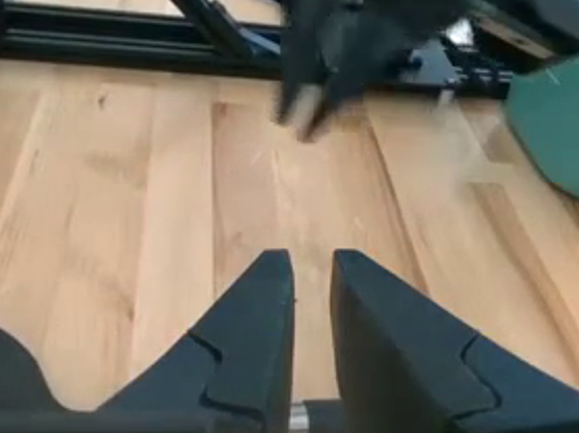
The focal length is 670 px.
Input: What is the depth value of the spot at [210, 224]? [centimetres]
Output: Approx. 45.6 centimetres
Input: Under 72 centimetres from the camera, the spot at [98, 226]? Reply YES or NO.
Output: YES
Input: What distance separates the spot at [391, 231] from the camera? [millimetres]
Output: Approx. 481 millimetres
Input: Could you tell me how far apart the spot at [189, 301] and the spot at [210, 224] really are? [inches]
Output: Approx. 2.7 inches
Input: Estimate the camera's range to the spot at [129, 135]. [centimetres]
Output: Approx. 51.4 centimetres
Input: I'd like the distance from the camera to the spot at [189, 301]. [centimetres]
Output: Approx. 40.4 centimetres
